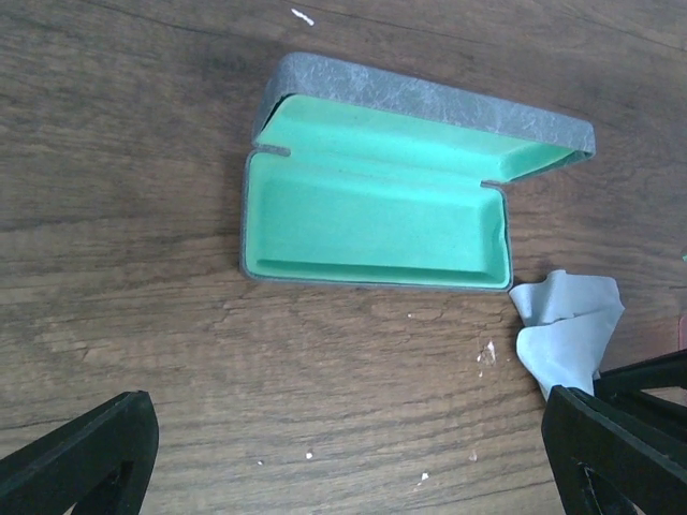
Operator: So which is further, pixel (439, 156) or pixel (661, 229)?
Robot: pixel (661, 229)
Operator: Distance, pixel (661, 229) to pixel (637, 143), in centimetres? Round it. Leave out the unit.
Robot: 8
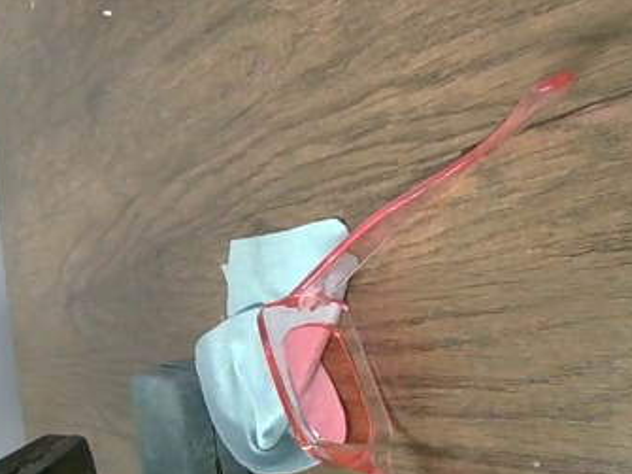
Operator: So which is further, pixel (212, 129) or pixel (317, 448)?
Robot: pixel (212, 129)
Operator: Distance, pixel (393, 176) to pixel (193, 338), in centimetres? Round it. Leave out the unit.
Robot: 21
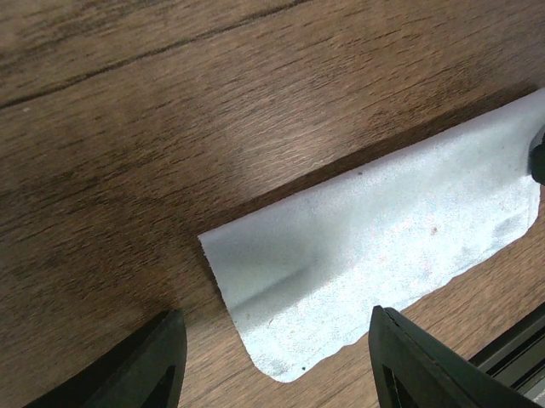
Operator: So which is further, pixel (268, 109) or pixel (507, 316)?
Robot: pixel (507, 316)
Operator: Distance, pixel (112, 106) to pixel (507, 316), in centimetres? Round it. Leave out the unit.
Robot: 20
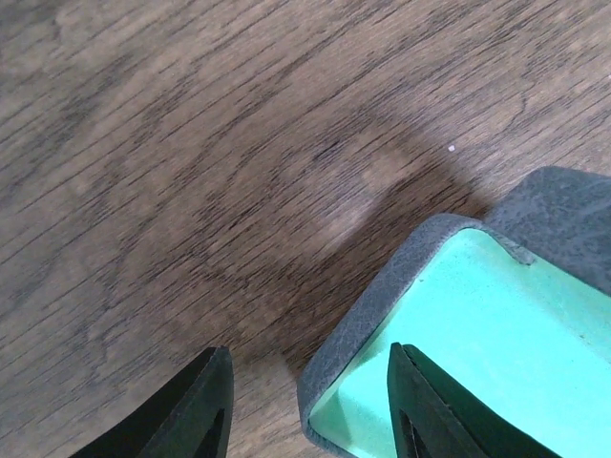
Operator: Distance, pixel (313, 325) to pixel (358, 259), in centimetres? Round it. Leave out the unit.
Robot: 2
